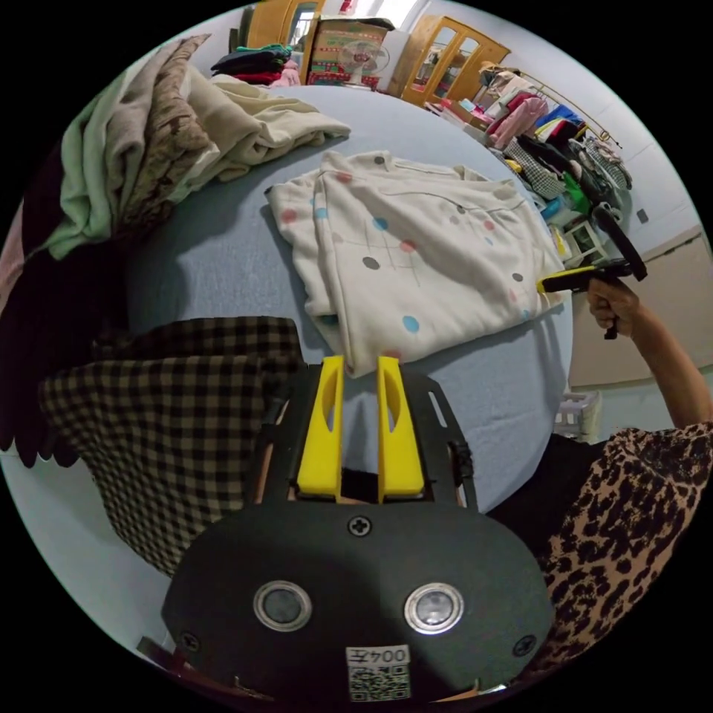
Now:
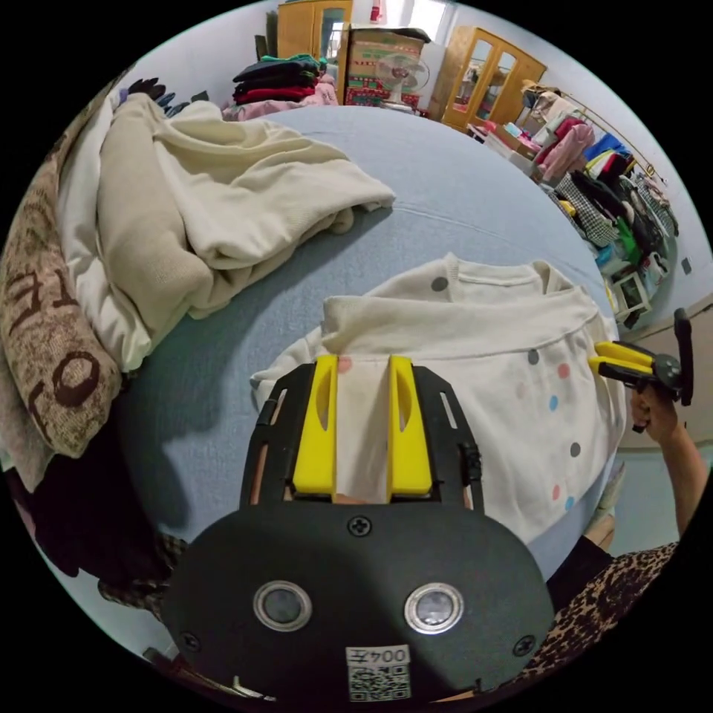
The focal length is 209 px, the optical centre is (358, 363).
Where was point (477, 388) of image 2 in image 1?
[408, 196]
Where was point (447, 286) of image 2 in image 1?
[384, 162]
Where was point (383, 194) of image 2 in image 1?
[344, 127]
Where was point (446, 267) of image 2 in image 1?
[383, 154]
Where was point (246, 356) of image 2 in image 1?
[258, 192]
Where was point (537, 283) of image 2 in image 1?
[455, 176]
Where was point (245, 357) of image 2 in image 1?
[258, 193]
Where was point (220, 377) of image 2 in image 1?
[238, 204]
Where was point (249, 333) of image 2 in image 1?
[261, 184]
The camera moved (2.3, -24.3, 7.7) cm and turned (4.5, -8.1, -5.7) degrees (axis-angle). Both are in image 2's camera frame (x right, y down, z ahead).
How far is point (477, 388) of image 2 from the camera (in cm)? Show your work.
Match in image 1: (408, 196)
Lens distortion: too large to triangulate
Estimated depth ≈ 17.7 cm
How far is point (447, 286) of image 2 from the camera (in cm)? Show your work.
Match in image 1: (384, 162)
Lens distortion: too large to triangulate
Estimated depth ≈ 20.4 cm
